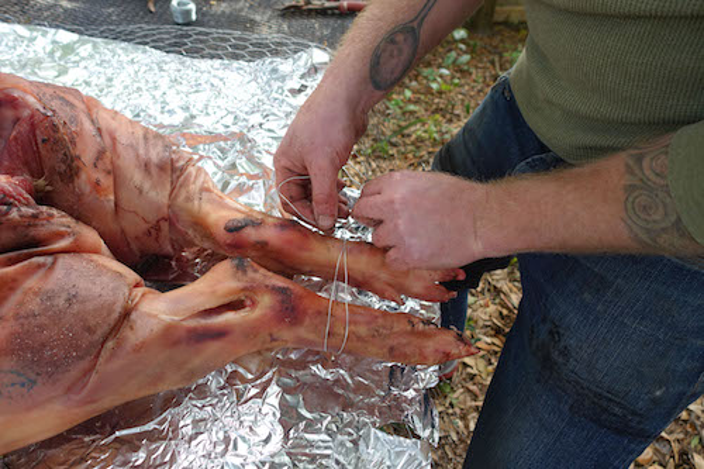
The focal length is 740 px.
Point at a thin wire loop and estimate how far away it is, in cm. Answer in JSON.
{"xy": [334, 279], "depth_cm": 81.5}
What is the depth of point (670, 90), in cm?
65.8
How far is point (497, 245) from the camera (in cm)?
67.7
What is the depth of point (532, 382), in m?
0.779
